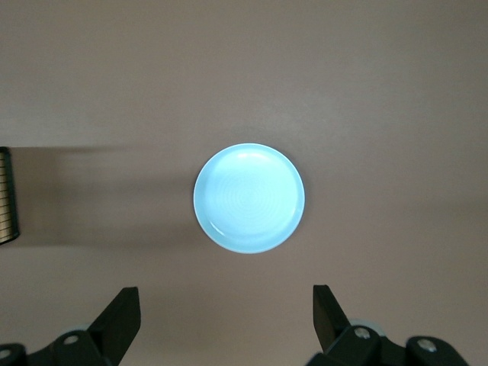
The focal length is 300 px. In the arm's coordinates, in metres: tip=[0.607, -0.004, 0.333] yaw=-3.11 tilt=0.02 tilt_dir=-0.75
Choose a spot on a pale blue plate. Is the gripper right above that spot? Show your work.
Pale blue plate: pixel (249, 194)
Where the gripper would land: (240, 199)
Error right in the picture ≈ 0.016 m
Error up in the picture ≈ 0.008 m
Picture right, in the arm's axes = (cos(yaw), sin(yaw)) = (cos(-3.11), sin(-3.11)) = (-1.000, -0.032)
Picture up, in the arm's axes = (-sin(yaw), cos(yaw)) = (0.032, -1.000)
Move = error right * picture right + error up * picture up = 0.016 * (-1.000, -0.032) + 0.008 * (0.032, -1.000) = (-0.016, -0.009) m
New position = tip + move = (0.607, -0.004) + (-0.016, -0.009) = (0.591, -0.013) m
Length of the move = sqrt((-0.016)^2 + (-0.009)^2) = 0.018 m
Lined up (within 0.02 m)? 0.018 < 0.02, so yes
